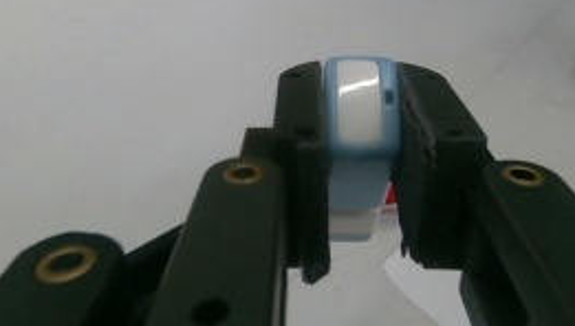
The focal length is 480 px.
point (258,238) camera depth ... 7 cm
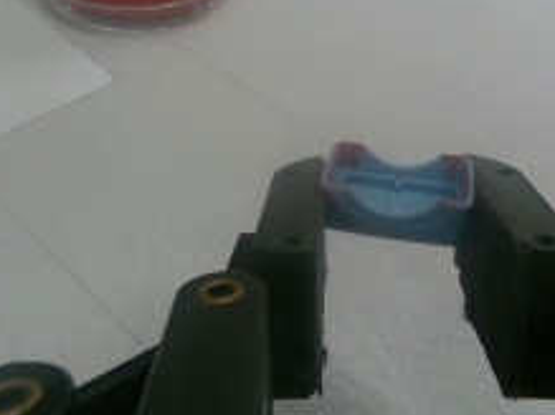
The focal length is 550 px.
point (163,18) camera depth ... 24 cm
